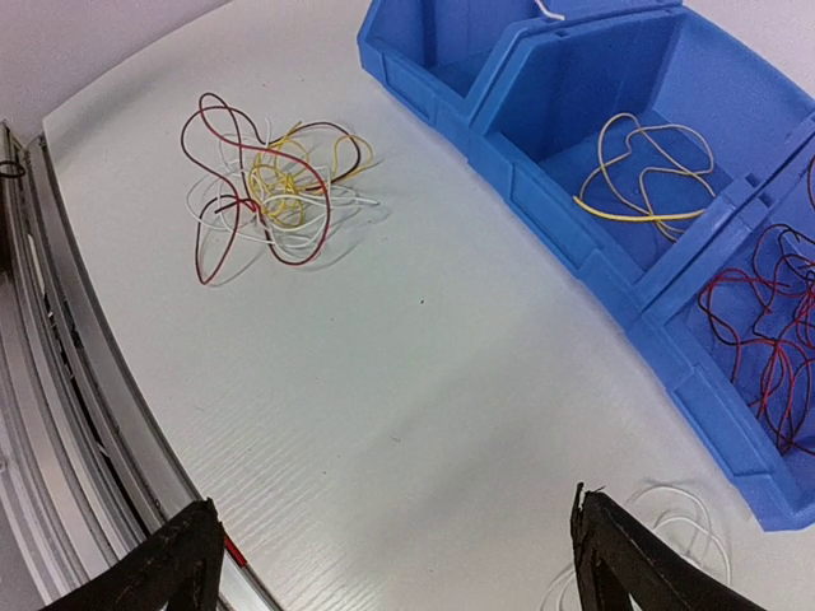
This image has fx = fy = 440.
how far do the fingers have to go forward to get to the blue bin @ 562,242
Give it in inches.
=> Around 6.8 in
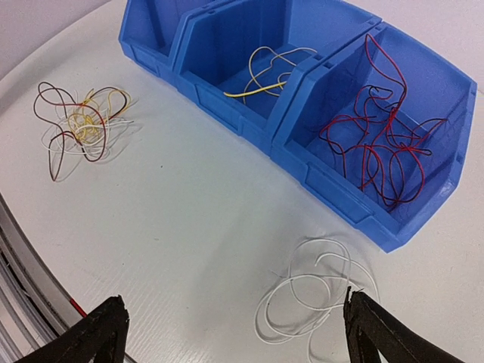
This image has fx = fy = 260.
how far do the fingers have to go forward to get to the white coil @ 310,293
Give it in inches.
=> Around 3.5 in
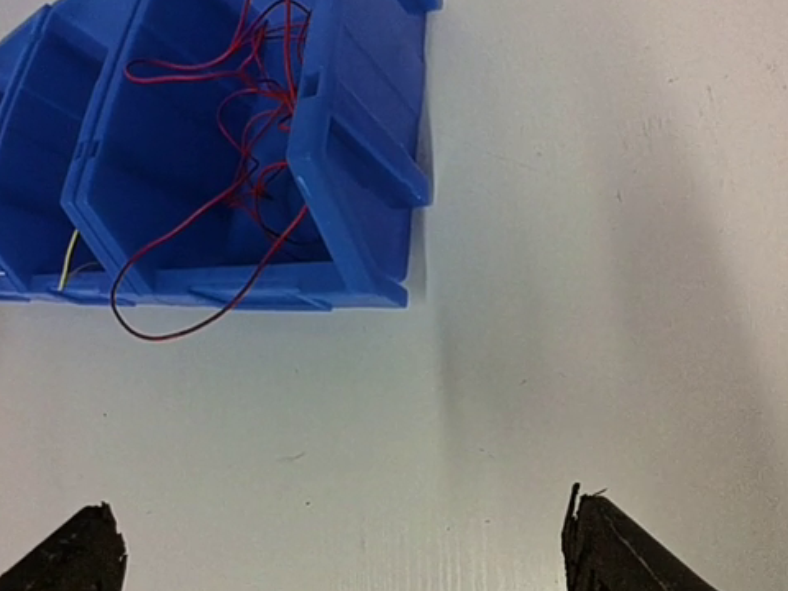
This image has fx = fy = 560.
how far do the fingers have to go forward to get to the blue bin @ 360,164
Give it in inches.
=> Around 6.7 in
